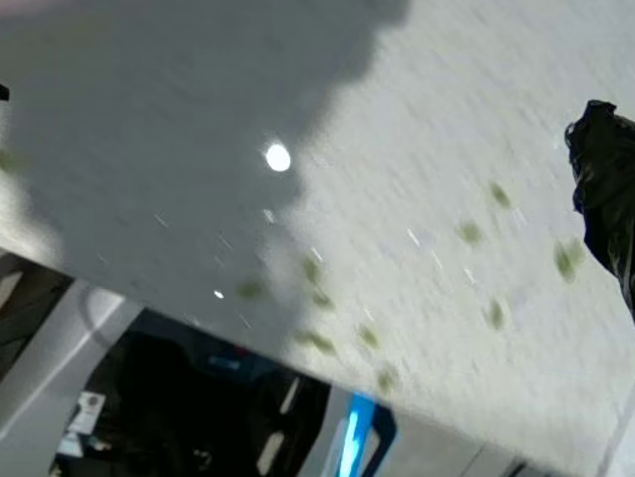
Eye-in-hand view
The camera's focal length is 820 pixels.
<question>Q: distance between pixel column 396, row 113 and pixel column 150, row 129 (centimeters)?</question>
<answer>8.3</answer>
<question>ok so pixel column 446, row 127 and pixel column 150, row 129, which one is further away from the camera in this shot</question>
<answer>pixel column 446, row 127</answer>
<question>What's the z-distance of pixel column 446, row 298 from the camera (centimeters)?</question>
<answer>31.9</answer>
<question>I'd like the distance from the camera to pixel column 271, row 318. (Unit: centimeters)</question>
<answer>29.5</answer>
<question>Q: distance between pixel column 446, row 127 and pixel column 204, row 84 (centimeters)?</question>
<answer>8.8</answer>
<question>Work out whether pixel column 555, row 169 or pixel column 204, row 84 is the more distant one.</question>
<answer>pixel column 555, row 169</answer>
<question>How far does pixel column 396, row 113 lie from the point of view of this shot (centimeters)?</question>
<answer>27.6</answer>
